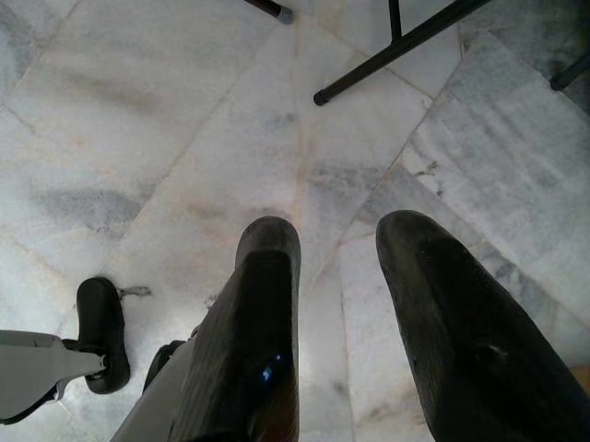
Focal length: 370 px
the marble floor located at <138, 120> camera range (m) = 0.66
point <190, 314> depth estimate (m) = 0.64
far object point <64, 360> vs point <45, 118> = point <45, 118>
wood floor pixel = wood floor not visible
